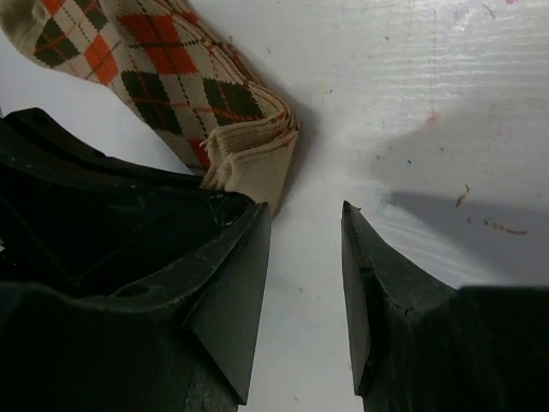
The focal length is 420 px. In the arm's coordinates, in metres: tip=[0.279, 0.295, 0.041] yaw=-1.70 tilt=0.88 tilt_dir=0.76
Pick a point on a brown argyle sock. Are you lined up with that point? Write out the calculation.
Brown argyle sock: pixel (145, 28)
Spot straight below the gripper: (353, 191)
Gap right in the picture ≈ -0.119 m
Gap up in the picture ≈ 0.059 m
Picture right, in the arm's axes = (cos(yaw), sin(yaw)) = (cos(-1.70), sin(-1.70)) = (-0.129, -0.992)
Picture up, in the arm's axes = (-sin(yaw), cos(yaw)) = (0.992, -0.129)
Move = gap right × picture right + gap up × picture up = -0.119 × (-0.129, -0.992) + 0.059 × (0.992, -0.129) = (0.074, 0.110) m
Goal = tip + move = (0.279, 0.295) + (0.074, 0.110) = (0.353, 0.405) m
Length of the move = √(0.074² + 0.110²) = 0.133 m
Lined up (within 0.02 m)? 0.133 ≥ 0.02, so no
